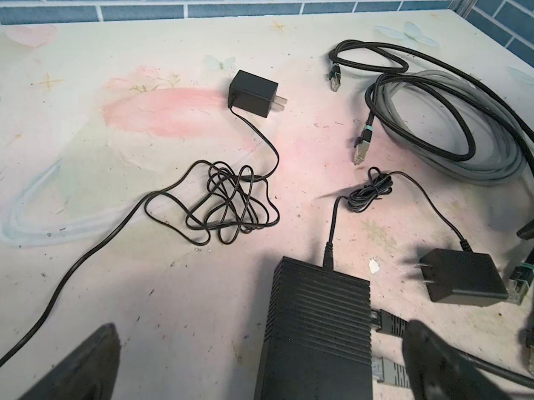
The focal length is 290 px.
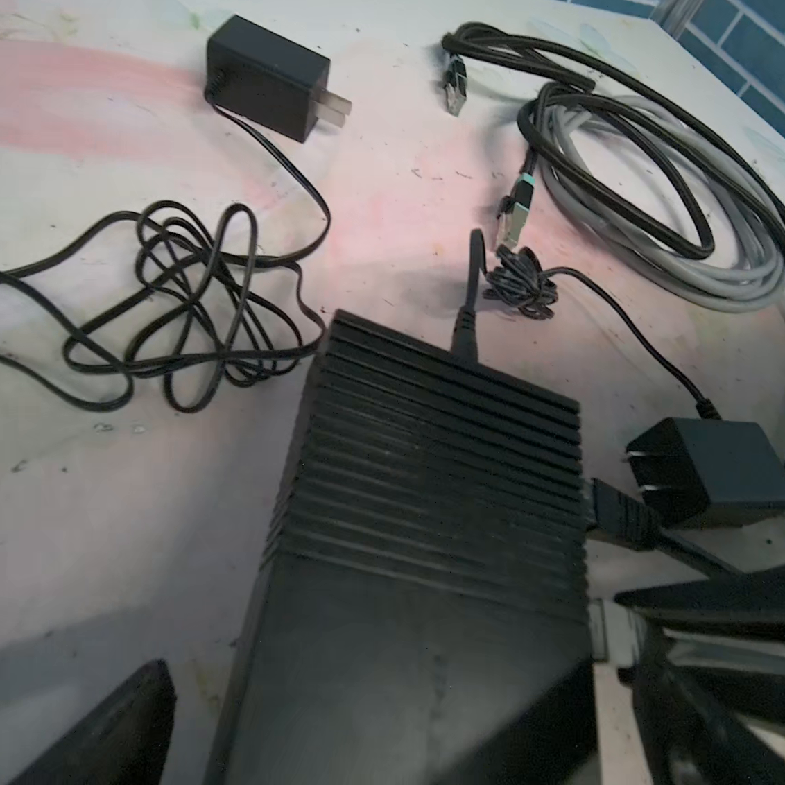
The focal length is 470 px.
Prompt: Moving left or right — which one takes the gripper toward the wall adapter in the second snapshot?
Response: left

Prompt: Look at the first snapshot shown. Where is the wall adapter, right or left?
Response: right

